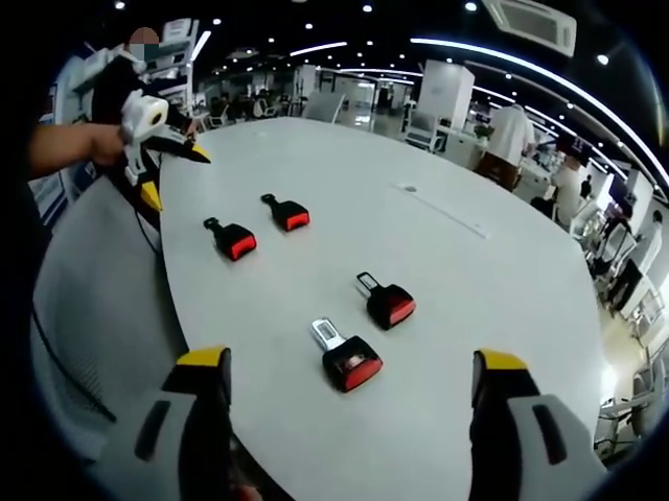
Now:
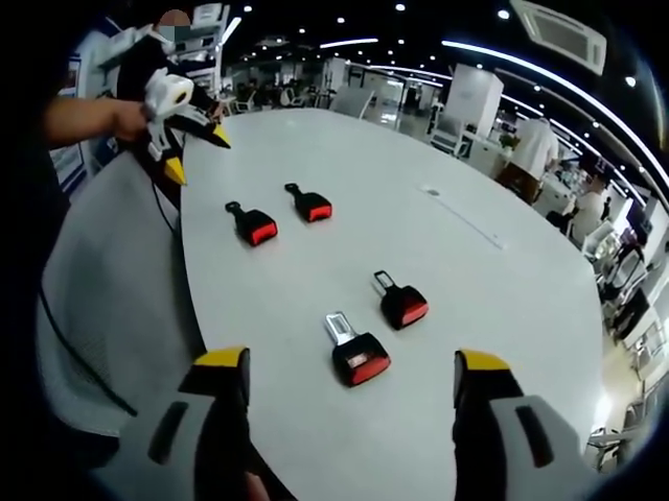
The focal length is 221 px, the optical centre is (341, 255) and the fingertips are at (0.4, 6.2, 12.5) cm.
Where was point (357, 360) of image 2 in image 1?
[347, 364]
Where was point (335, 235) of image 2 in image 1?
[313, 242]
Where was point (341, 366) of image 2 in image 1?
[332, 372]
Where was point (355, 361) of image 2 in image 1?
[348, 365]
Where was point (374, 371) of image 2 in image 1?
[367, 374]
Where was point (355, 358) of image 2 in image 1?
[348, 362]
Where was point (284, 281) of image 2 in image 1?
[267, 292]
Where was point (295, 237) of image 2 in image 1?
[274, 247]
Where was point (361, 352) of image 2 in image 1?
[352, 355]
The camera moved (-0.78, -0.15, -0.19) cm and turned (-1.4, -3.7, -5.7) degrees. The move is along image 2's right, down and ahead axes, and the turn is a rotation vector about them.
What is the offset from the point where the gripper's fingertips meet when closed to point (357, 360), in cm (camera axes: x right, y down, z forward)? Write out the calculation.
In image 1: (347, 364)
Lens distortion: small
Corrected for the turn = (347, 364) rotated by (1.4, 3.7, 5.7) degrees = (351, 358)
Shift in x = 351 − 357 = -6 px, too small to triangulate
Estimated depth ≈ 19.6 cm
Right of the camera ≈ 1.5 cm
Down from the camera ≈ 10.1 cm
Offset = (right, down, depth) − fingertips = (1.5, 10.1, 19.6) − (0.4, 6.2, 12.5) = (1.1, 3.9, 7.1) cm
Is that point where the fingertips would close? no
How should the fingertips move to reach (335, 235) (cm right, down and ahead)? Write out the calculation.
In image 1: (313, 242)
Lens distortion: small
Corrected for the turn = (313, 242) rotated by (1.4, 3.7, 5.7) degrees = (329, 235)
Shift in x = 329 − 335 = -6 px, too small to triangulate
Estimated depth ≈ 36.7 cm
Right of the camera = (x − centre x) × depth / focal length = (335 − 341) × 36.7 / 221 = -1.0 cm
Down from the camera = (y − centre y) × depth / focal length = (235 − 255) × 36.7 / 221 = -3.3 cm
Offset = (right, down, depth) − fingertips = (-1.0, -3.3, 36.7) − (0.4, 6.2, 12.5) = (-1.4, -9.5, 24.2) cm
Is that point where the fingertips would close? no
